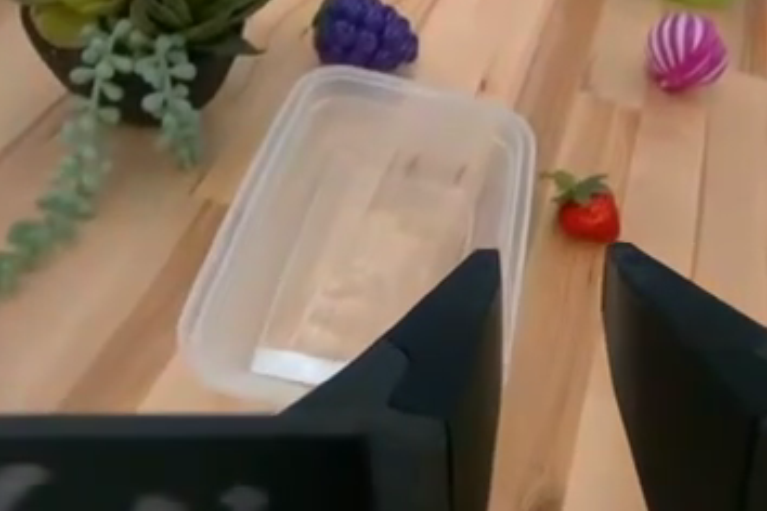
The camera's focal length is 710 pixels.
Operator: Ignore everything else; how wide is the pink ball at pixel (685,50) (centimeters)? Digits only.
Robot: 5.0
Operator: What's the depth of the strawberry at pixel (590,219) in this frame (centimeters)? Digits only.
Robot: 36.6
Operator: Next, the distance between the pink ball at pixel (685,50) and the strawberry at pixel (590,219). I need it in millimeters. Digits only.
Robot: 155
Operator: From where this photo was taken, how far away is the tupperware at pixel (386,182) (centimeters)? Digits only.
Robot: 37.8
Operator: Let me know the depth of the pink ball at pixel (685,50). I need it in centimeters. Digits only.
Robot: 45.6
